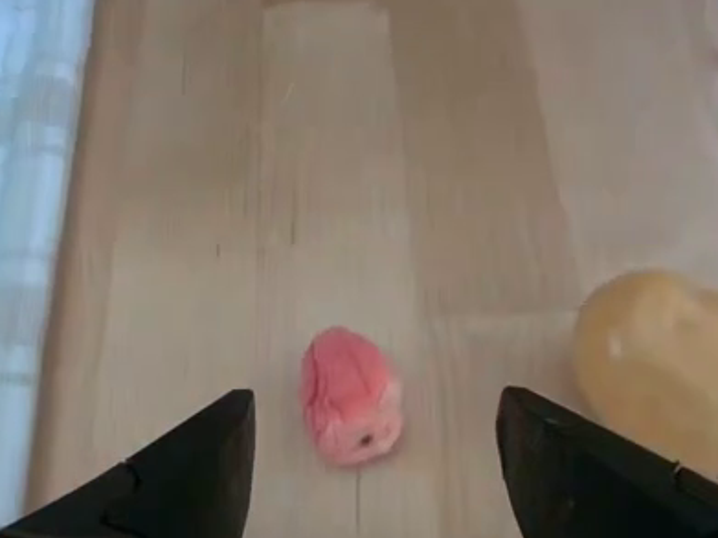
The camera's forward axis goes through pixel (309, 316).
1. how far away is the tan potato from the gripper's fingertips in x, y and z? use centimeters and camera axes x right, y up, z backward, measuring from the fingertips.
(7.5, 0.8, -1.8)
